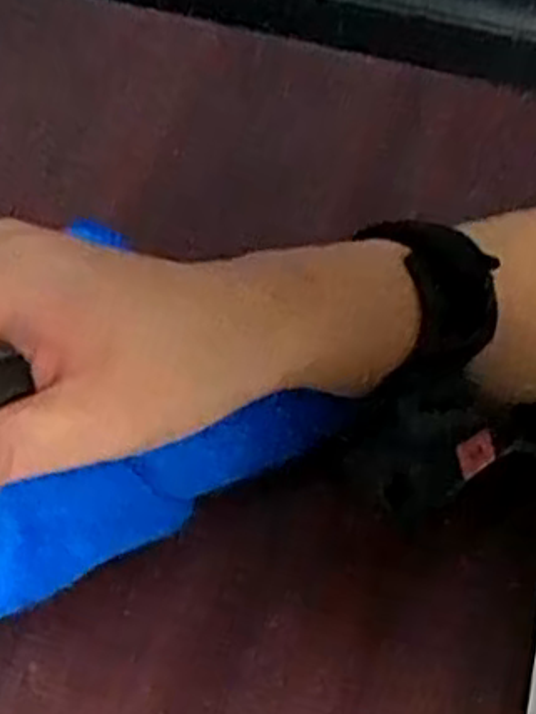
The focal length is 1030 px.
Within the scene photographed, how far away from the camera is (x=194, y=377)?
11.15 inches

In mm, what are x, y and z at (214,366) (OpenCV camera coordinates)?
(-15, 3, 289)

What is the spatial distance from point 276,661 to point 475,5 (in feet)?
3.938

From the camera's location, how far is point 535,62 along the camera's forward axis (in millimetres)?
1411

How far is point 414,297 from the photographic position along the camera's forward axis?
1.087 ft

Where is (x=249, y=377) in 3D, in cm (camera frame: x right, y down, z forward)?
(-0.5, 0.6, 29.7)

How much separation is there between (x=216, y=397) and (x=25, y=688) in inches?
5.89

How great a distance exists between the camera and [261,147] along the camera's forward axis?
652 millimetres

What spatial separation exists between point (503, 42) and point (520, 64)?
6.7 centimetres

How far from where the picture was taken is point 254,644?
0.375 meters

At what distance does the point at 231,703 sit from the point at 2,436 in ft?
0.533

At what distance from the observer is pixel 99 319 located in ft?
0.864

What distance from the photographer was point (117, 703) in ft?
1.184

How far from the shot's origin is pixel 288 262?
12.63 inches

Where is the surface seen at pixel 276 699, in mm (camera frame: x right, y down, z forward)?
(3, 124, 365)

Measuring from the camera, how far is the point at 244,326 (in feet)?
0.985

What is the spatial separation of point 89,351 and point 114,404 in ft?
0.050
